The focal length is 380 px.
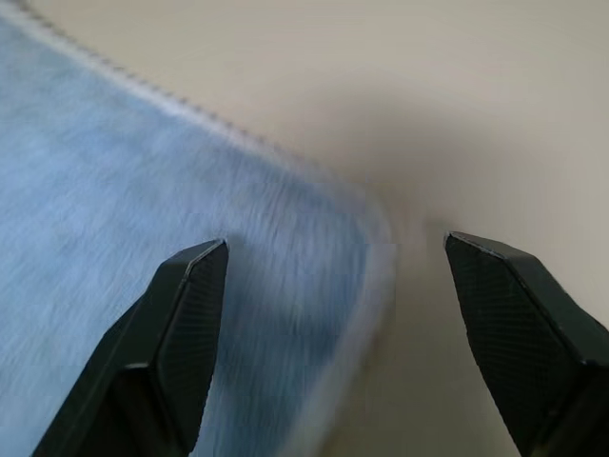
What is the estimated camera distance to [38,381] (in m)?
0.095

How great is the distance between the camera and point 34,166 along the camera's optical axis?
0.123m

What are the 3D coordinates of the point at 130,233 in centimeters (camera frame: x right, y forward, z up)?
(-5.1, 11.2, -0.2)

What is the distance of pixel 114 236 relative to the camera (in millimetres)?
112

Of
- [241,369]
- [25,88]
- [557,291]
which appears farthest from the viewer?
[25,88]

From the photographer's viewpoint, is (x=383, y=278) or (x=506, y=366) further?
(x=383, y=278)

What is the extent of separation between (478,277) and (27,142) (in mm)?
146

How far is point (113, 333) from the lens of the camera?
0.203 ft

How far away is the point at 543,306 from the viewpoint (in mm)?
64

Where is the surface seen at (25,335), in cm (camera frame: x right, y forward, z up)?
(-7.4, 10.0, -2.9)

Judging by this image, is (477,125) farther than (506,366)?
Yes

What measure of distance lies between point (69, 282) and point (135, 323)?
0.058 m

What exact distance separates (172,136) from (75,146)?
34 mm

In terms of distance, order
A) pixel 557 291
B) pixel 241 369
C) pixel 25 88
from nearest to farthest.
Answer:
1. pixel 557 291
2. pixel 241 369
3. pixel 25 88

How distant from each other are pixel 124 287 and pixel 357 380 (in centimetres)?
6.8

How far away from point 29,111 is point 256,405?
0.129 m

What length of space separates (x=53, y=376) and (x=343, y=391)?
0.242ft

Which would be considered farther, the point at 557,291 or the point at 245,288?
the point at 245,288

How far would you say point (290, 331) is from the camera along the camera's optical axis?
0.096 m

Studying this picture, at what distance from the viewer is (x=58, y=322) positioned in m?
0.101

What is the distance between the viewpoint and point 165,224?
0.371 ft

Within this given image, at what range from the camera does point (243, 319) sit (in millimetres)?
99

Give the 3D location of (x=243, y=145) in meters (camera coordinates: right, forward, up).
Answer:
(-0.018, 0.120, 0.027)
